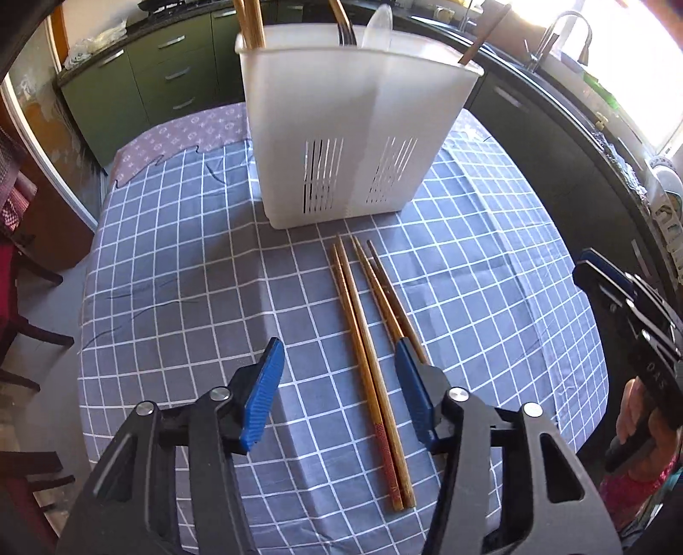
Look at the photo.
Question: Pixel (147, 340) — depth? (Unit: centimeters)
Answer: 17.1 cm

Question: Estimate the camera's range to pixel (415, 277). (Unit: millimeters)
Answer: 223 mm

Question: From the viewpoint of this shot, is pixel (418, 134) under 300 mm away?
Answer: yes

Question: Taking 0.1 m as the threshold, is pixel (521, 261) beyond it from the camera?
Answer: yes

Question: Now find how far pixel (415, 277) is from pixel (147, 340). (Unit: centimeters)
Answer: 23.7 cm

